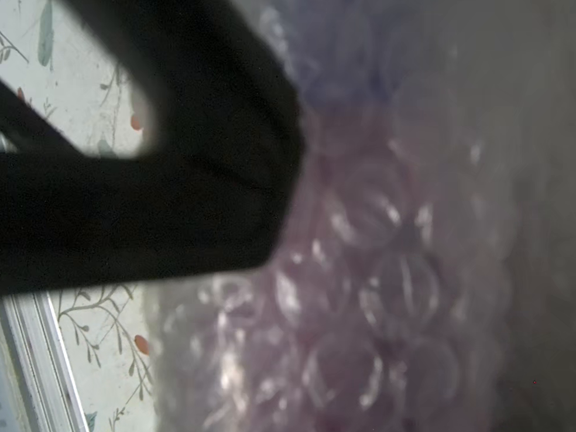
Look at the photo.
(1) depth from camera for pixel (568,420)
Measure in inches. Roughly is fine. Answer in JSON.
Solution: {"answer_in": 3}
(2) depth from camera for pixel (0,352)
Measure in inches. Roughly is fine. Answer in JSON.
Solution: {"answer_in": 11}
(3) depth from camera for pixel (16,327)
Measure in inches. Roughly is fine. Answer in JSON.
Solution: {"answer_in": 10}
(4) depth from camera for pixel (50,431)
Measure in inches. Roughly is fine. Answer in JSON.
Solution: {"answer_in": 10}
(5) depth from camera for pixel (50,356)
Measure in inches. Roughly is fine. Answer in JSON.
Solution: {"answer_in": 9}
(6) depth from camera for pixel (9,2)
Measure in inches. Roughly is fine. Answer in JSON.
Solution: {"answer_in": 8}
